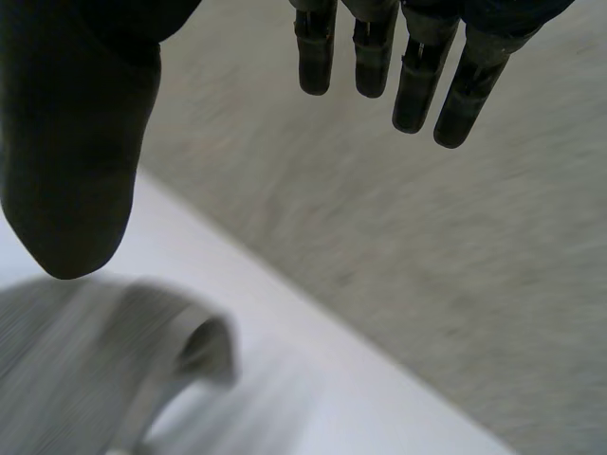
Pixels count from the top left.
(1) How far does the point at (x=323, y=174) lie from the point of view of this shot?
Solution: Somewhere near 67.4 centimeters.
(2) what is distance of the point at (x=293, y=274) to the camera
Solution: It's roughly 71.3 centimeters from the lens.
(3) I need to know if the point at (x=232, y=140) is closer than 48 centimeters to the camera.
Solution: Nope.
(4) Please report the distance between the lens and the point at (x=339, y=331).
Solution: It's roughly 67.1 centimeters from the lens.
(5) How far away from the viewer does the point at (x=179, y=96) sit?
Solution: The depth is 75.6 centimeters.
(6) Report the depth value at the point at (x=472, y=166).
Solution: Somewhere near 59.3 centimeters.
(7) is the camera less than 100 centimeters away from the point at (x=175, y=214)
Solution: Yep.
